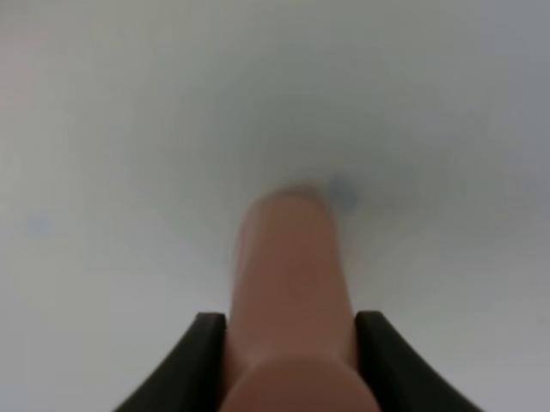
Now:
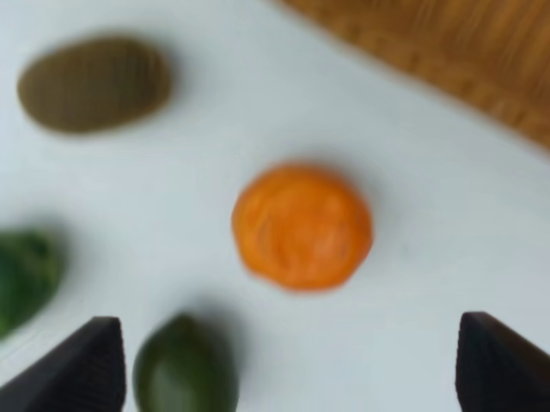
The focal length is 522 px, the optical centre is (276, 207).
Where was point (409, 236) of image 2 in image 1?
out of view
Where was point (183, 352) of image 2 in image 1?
out of view
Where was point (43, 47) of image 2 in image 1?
out of view
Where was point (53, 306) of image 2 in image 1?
out of view
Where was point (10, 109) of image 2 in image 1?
out of view
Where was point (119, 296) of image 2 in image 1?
out of view
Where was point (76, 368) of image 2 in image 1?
on the gripper
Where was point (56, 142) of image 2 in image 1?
out of view
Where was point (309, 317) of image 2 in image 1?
out of view
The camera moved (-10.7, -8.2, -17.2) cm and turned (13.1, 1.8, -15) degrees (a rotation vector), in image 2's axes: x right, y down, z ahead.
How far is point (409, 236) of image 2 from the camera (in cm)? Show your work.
Same point in image 1: out of view, so can't triangulate
Estimated depth ≈ 31.4 cm
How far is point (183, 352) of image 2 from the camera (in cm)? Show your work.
Same point in image 1: out of view, so can't triangulate
Estimated depth ≈ 27.5 cm
